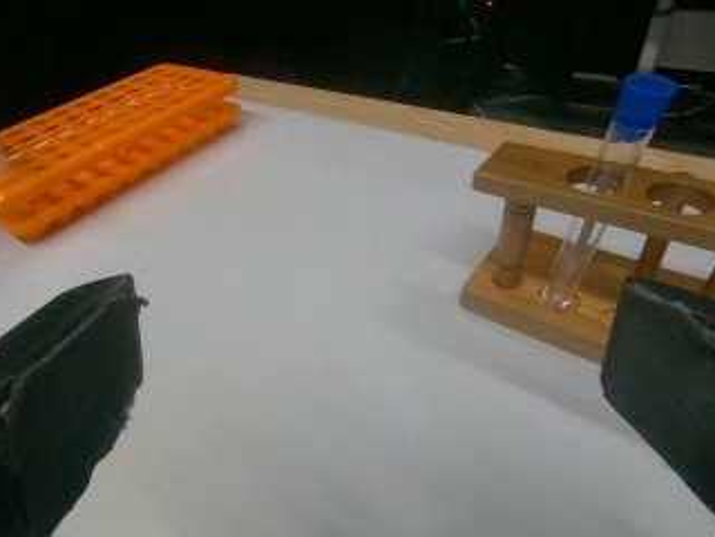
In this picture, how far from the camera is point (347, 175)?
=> It's 15.4 in away.
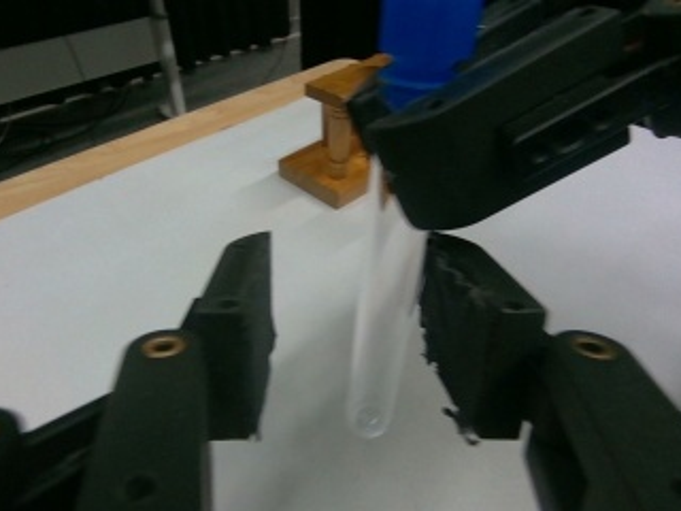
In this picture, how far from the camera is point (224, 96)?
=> It's 80.1 in away.
